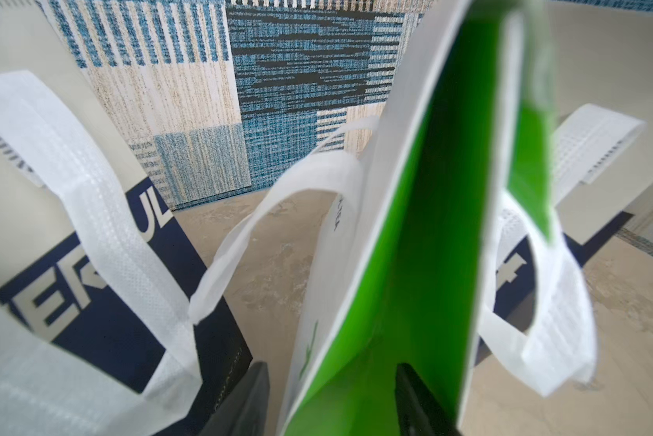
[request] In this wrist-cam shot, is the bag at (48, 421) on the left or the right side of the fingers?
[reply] From what I can see, left.
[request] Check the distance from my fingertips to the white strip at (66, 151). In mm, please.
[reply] It's 121 mm.
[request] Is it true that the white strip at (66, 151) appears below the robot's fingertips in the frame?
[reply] No.
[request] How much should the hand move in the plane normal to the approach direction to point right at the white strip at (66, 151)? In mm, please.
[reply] It's 95 mm left and 69 mm up in the gripper's frame.
